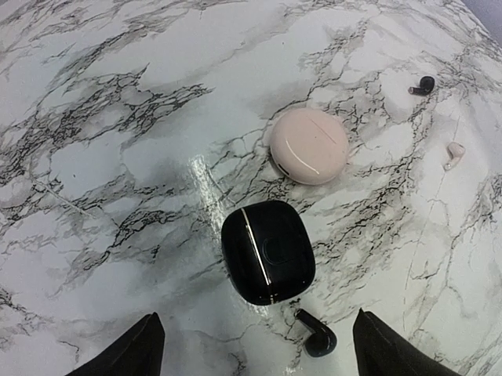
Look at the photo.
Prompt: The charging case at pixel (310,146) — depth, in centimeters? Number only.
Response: 14.8

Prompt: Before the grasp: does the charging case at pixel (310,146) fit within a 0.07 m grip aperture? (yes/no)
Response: yes

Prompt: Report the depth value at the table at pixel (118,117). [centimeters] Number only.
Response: 16.1

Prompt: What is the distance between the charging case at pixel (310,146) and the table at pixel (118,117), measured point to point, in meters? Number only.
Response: 0.129

